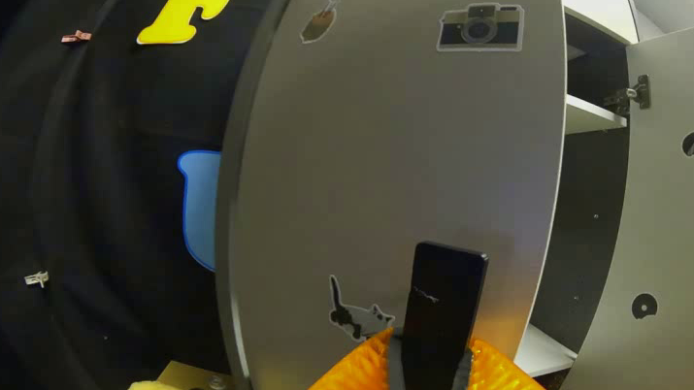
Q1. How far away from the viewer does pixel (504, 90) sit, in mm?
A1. 129

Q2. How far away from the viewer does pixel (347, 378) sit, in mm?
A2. 98

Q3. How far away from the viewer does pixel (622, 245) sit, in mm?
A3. 253

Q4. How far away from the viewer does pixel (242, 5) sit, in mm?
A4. 495

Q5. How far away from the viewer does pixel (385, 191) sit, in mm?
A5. 155

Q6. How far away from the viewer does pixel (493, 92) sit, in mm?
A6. 132

